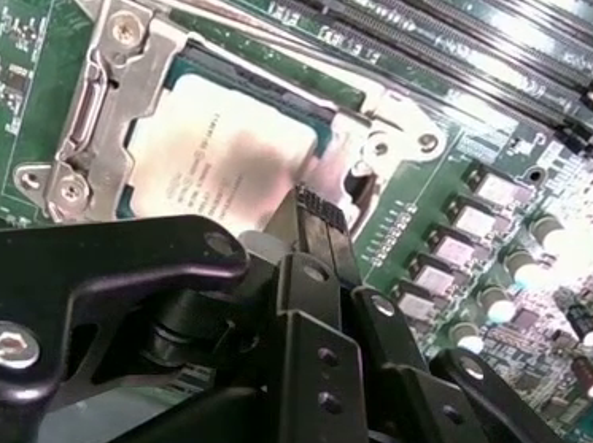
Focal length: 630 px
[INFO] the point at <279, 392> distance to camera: 8.1 cm
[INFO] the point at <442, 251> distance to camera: 17.8 cm
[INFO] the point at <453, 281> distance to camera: 19.0 cm
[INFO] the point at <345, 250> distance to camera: 14.6 cm
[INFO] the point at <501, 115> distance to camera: 16.7 cm
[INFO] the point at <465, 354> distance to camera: 12.5 cm
